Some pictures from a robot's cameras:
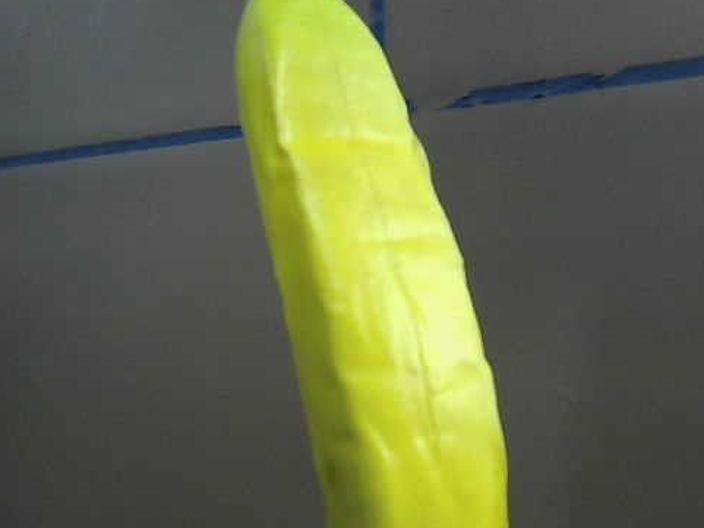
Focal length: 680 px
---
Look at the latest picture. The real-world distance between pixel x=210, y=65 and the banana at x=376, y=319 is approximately 39.1 cm.
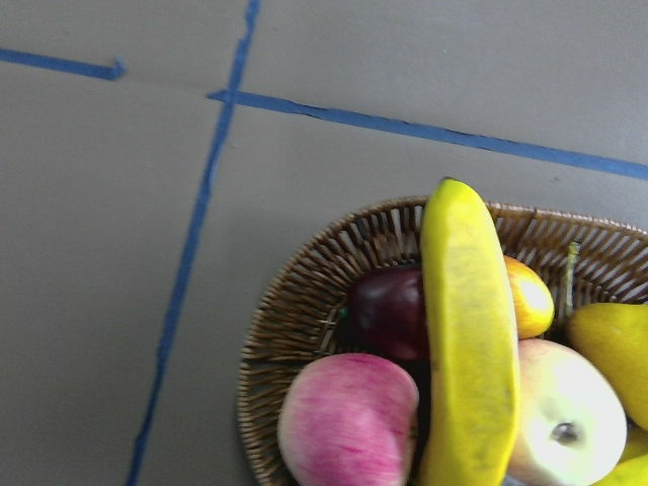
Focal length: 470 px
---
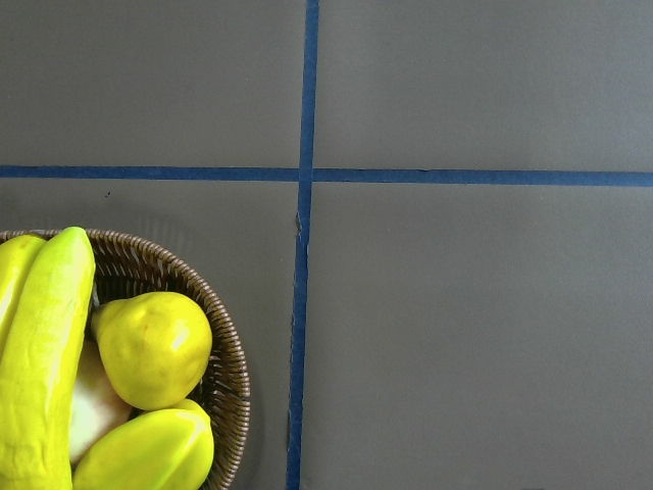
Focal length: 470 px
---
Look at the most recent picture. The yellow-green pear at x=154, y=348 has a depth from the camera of 28.1 cm.
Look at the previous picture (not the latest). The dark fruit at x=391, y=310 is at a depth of 26.9 cm.
